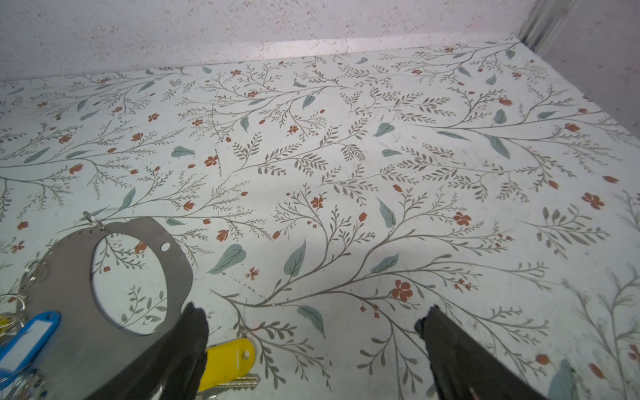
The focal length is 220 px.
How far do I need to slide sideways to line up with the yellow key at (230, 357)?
Close to 0.061m left.
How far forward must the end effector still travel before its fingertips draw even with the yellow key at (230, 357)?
Still 0.032m.
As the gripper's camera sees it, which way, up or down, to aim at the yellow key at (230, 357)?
Down, as the camera sees it.
